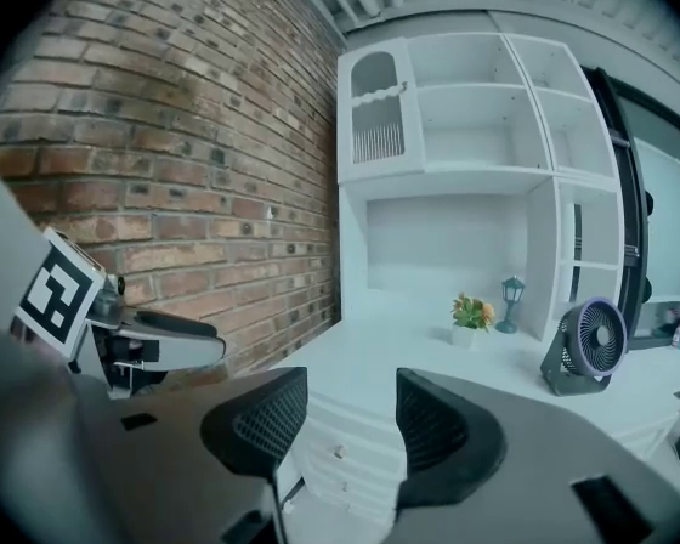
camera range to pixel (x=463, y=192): 0.622 m
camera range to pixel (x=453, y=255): 0.744 m
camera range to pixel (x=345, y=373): 0.371 m
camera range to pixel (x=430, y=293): 0.751 m
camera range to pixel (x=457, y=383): 0.064 m
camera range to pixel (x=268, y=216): 0.532 m
